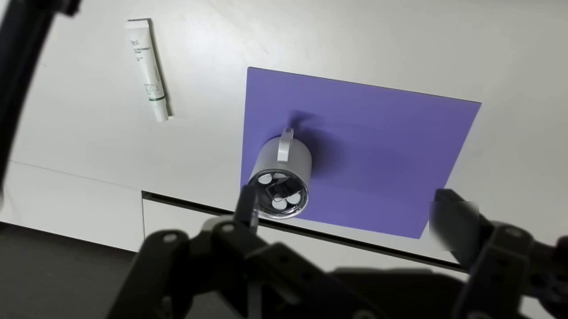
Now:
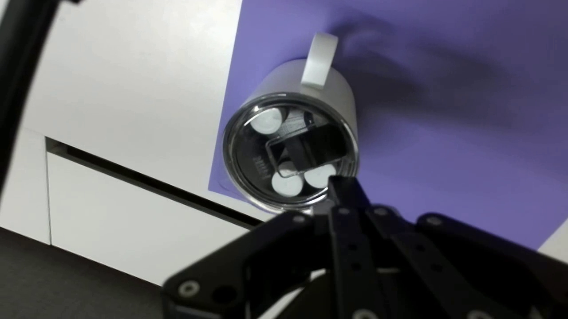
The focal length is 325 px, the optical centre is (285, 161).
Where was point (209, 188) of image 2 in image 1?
hidden
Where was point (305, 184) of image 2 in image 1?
[288, 203]
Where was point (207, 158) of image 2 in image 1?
[236, 190]
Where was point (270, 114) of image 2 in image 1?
[266, 176]
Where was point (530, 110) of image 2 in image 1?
[401, 146]
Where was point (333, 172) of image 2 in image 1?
[299, 196]
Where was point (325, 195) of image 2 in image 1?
[297, 207]
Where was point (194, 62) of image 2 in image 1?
[223, 142]
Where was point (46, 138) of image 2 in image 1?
[141, 191]
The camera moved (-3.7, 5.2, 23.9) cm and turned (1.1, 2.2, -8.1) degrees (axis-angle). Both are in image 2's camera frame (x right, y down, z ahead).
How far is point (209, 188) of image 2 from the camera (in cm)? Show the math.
In image 1: hidden, so can't triangulate
Depth ≈ 34.8 cm
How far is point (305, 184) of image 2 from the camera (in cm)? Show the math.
In image 1: (288, 203)
Lens distortion: small
Without the rotation = (288, 203) rotated by (-1.1, -2.2, 8.1) degrees = (269, 208)
Disparity in x = 269 - 305 = -36 px
Pixels from centre = 269 - 285 = -16 px
Depth = (focal length * move right - pixels from centre * move ahead) / disparity = (325 * (-3.7) - (-16) * 23.9) / (-36) = (-1202.5 - (-382.4)) / (-36) = -820.1 / (-36) = 22.8 cm
